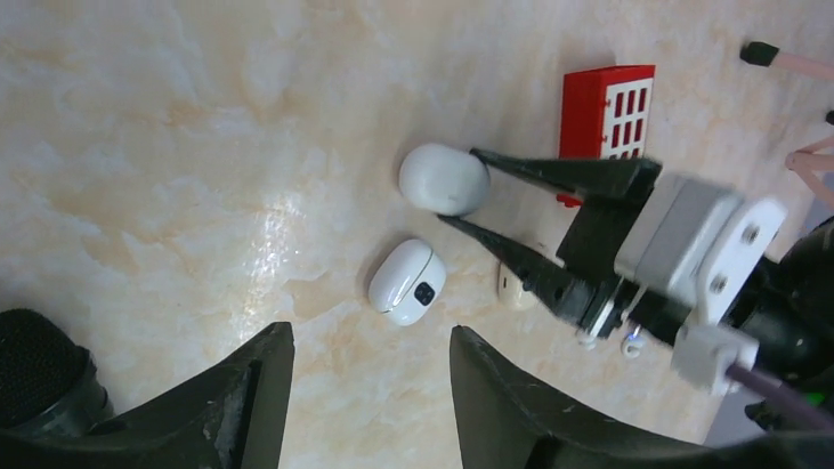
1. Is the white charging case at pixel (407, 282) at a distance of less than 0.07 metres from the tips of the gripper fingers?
no
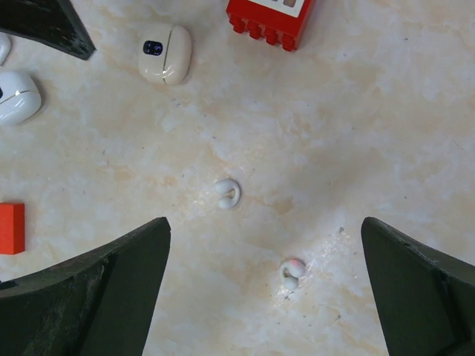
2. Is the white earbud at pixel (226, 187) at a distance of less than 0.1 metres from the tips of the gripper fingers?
no
